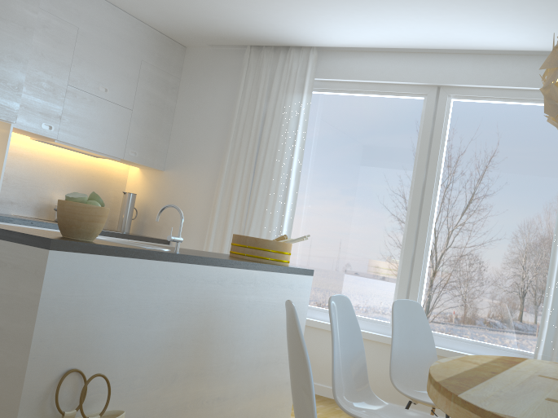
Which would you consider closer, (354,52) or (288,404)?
(288,404)

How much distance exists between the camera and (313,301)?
5788mm

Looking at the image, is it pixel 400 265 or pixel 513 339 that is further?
pixel 400 265

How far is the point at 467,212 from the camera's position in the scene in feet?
17.6

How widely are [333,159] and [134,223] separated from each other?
6.39 feet

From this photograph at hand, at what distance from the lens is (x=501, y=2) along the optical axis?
4.31 m

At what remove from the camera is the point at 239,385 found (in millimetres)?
3882

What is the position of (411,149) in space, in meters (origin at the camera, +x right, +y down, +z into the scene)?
(1.02, -0.46, 5.60)

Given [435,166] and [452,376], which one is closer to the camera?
[452,376]

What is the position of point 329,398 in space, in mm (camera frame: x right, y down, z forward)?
(375, 1421, 5506)

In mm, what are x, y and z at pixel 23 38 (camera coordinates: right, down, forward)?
(-1640, -1091, 4498)

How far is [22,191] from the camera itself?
545 centimetres

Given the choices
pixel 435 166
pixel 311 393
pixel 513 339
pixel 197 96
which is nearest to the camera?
pixel 311 393

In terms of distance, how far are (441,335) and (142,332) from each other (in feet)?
9.60

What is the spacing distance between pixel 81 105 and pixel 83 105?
27mm

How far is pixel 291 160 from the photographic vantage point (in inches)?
231

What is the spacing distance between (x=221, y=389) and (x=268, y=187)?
2442 mm

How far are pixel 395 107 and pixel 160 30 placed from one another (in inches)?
82.1

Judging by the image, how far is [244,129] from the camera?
6.05m

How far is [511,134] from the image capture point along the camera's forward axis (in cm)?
530

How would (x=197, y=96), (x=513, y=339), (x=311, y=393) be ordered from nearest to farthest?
1. (x=311, y=393)
2. (x=513, y=339)
3. (x=197, y=96)

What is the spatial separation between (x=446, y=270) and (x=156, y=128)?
8.90ft

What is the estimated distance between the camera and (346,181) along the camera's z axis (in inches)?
228
